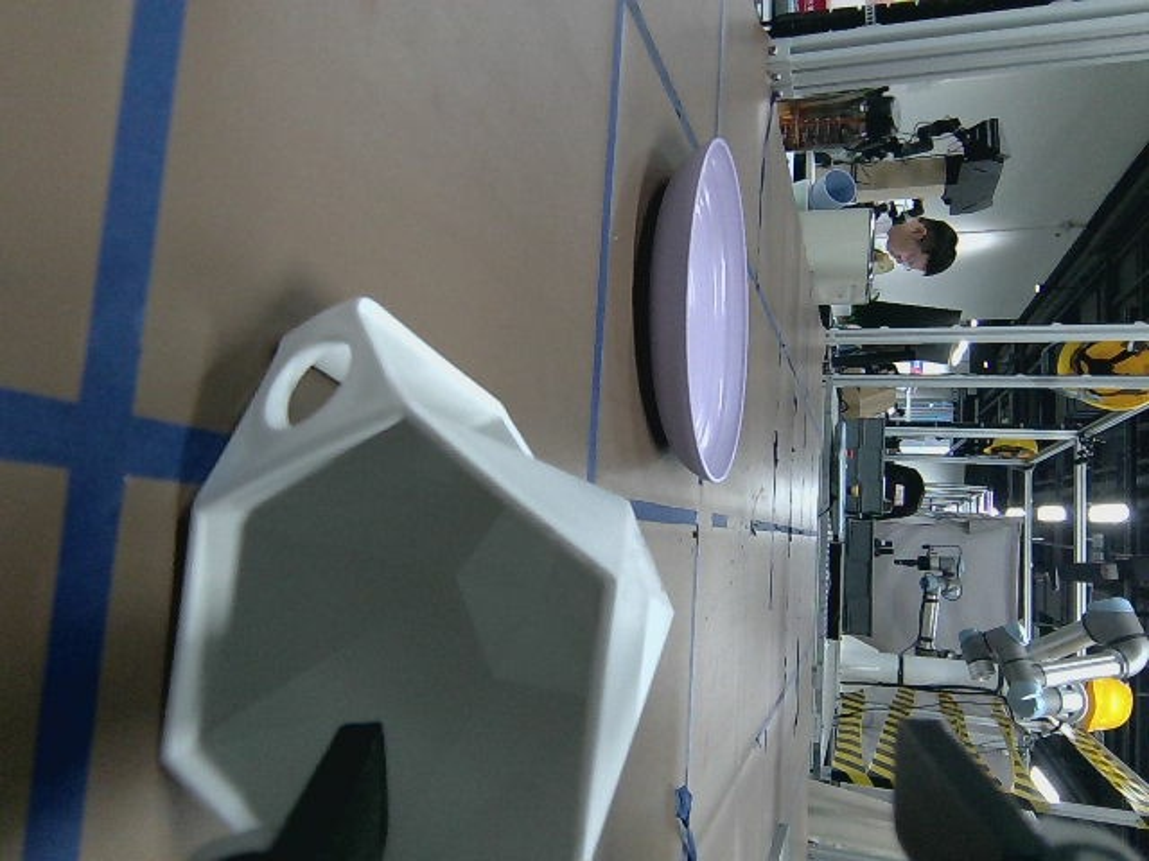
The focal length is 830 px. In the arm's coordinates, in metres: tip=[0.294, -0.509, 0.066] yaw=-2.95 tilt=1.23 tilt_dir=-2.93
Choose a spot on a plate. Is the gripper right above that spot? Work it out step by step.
Plate: at (715, 348)
Going straight down, the gripper lands at: (328, 686)
Gap right in the image ≈ 0.417 m
Gap up in the image ≈ 0.081 m
Image right, in the arm's axes = (cos(yaw), sin(yaw)) = (cos(-2.95), sin(-2.95)) = (-0.982, -0.190)
Image up, in the arm's axes = (-sin(yaw), cos(yaw)) = (0.190, -0.982)
Move = gap right · image right + gap up · image up = 0.417 · (-0.982, -0.190) + 0.081 · (0.190, -0.982) = (-0.394, -0.159) m
New position = tip + move = (0.294, -0.509) + (-0.394, -0.159) = (-0.100, -0.668) m
Distance to move = √((-0.394)² + (-0.159)²) = 0.425 m
Lined up (within 0.02 m)? 0.425 ≥ 0.02, so no
